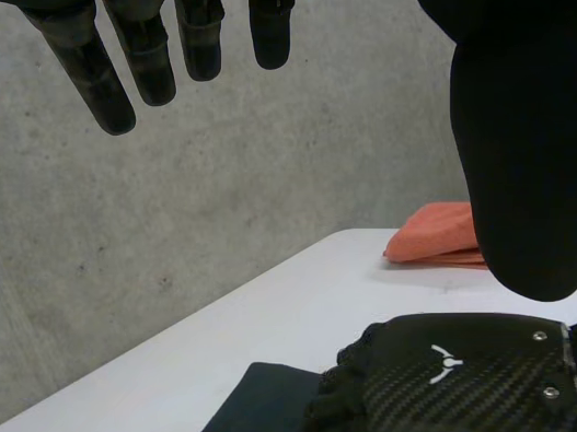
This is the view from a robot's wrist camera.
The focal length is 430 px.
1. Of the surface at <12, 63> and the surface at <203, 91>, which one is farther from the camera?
surface at <203, 91>
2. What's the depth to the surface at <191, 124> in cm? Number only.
76.1
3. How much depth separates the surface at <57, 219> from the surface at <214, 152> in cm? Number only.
17.7
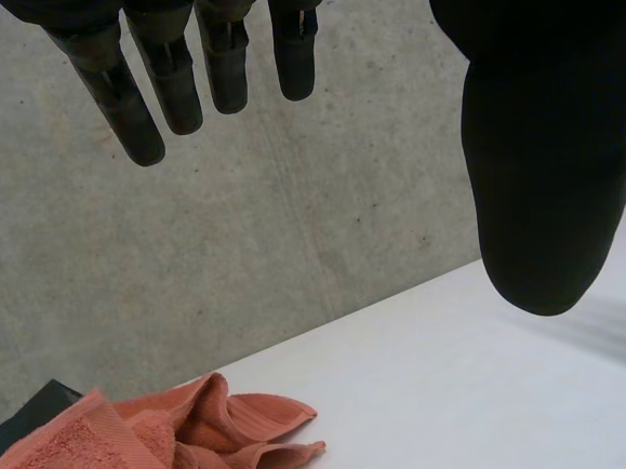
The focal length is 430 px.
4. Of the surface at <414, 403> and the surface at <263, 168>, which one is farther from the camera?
surface at <263, 168>
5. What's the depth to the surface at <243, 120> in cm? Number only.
68.8
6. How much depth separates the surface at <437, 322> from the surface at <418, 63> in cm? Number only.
16.3
